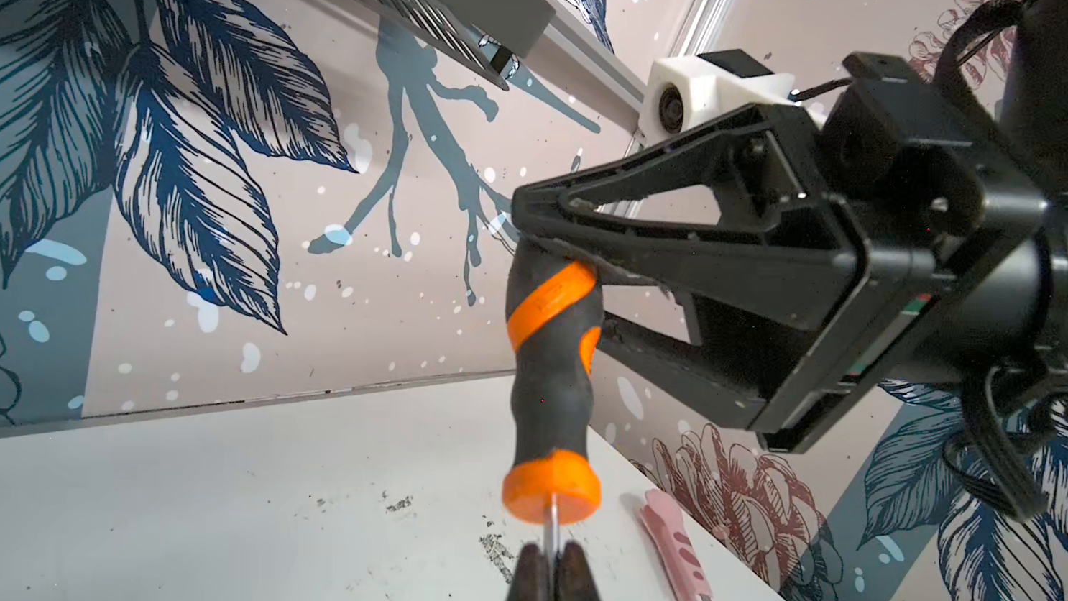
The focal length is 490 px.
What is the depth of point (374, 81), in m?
0.436
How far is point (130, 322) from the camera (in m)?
0.375
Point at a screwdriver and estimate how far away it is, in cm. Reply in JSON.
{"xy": [553, 492], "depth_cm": 9.3}
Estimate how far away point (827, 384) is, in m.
0.128
